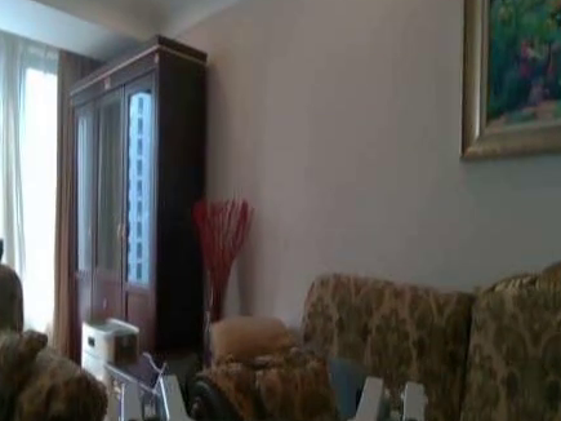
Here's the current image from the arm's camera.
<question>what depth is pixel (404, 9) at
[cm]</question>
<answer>215.1 centimeters</answer>
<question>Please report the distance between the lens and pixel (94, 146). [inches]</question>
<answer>135.2 inches</answer>
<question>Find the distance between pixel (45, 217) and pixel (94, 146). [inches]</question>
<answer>35.0 inches</answer>
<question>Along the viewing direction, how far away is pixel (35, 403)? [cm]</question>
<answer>143.1 centimeters</answer>
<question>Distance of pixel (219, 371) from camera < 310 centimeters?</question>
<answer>yes</answer>
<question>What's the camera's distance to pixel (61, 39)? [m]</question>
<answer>3.569 meters</answer>
